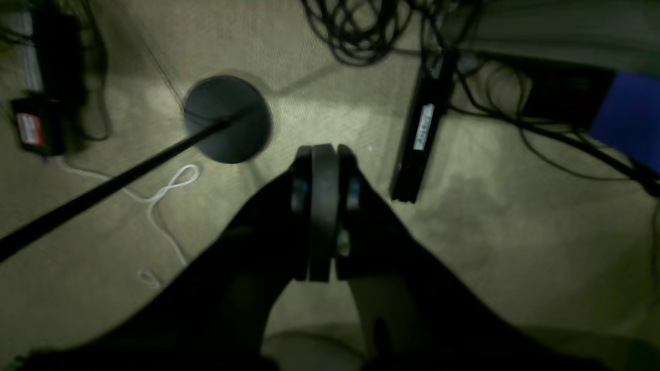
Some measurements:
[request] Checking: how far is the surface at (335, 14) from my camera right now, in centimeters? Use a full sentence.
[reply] From where the picture was taken, the surface at (335, 14) is about 28.0 cm away.
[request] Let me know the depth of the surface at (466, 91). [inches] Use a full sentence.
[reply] In this image, the depth of the surface at (466, 91) is roughly 11.8 in.
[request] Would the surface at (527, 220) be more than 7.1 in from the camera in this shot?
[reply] Yes.
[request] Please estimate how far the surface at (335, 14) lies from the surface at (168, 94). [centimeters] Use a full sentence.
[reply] Measured in 3D, the distance from the surface at (335, 14) to the surface at (168, 94) is 19.0 cm.
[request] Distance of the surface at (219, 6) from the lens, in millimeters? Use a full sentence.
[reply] From the viewpoint of this photo, the surface at (219, 6) is 286 mm away.
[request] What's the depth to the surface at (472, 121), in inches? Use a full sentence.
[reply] In camera coordinates, the surface at (472, 121) has a depth of 12.1 in.
